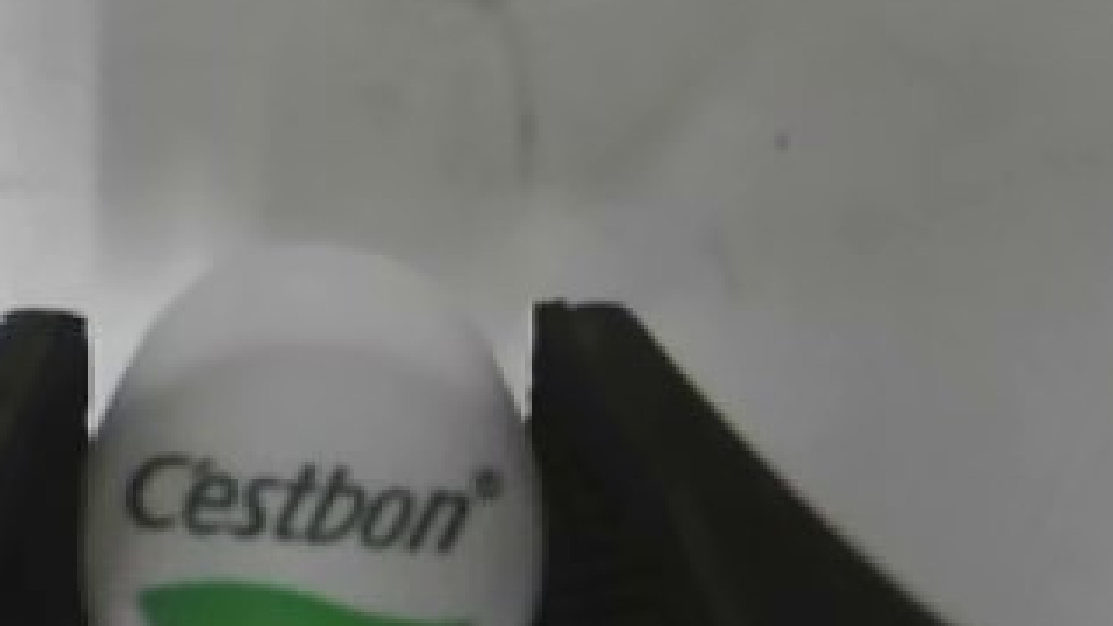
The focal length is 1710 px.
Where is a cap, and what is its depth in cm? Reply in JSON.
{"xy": [316, 550], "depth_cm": 11.0}
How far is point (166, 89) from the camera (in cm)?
12.7
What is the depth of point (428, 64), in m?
0.126
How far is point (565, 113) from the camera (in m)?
0.126
